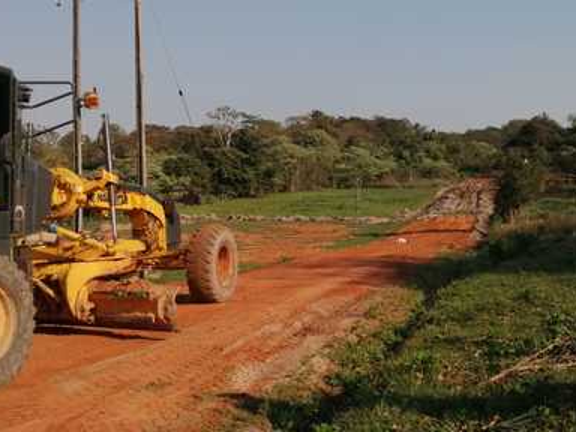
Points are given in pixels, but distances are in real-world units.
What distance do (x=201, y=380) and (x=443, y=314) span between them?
419 centimetres

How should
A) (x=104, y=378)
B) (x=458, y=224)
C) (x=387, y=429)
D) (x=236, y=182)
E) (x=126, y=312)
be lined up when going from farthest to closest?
1. (x=236, y=182)
2. (x=458, y=224)
3. (x=126, y=312)
4. (x=104, y=378)
5. (x=387, y=429)

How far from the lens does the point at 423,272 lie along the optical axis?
17177 millimetres

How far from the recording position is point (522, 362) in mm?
7180

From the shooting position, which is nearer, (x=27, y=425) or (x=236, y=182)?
(x=27, y=425)

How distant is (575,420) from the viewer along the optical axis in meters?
5.40

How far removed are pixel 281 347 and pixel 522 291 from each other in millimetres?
4369

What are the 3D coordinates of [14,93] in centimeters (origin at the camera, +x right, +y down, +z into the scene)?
(-263, -118, 769)

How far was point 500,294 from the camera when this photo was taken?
11840mm

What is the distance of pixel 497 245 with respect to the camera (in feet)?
61.8

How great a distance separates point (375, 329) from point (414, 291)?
12.6 feet

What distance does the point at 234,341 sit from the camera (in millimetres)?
9393

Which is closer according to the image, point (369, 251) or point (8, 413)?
point (8, 413)

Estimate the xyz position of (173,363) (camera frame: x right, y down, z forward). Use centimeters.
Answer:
(-119, 153, 825)

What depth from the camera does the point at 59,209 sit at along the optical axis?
972 cm

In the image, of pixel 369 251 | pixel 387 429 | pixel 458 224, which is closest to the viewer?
pixel 387 429

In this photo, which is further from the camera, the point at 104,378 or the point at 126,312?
the point at 126,312

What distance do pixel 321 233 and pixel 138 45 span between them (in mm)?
14967

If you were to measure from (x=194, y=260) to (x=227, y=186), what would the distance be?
137ft

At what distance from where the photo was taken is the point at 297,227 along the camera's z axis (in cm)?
3619

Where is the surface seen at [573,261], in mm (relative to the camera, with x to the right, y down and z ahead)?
(5278, 845, 14707)

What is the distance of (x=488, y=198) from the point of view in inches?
1614

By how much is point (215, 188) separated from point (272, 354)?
44.6 meters
